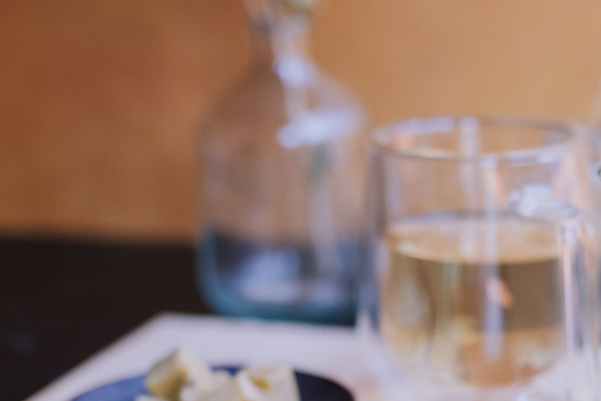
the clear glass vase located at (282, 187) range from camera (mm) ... 752
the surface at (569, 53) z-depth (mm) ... 823
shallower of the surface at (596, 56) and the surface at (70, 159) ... surface at (596, 56)
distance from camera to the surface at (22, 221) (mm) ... 973
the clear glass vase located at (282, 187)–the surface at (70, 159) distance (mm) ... 245
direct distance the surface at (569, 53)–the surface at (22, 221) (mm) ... 363
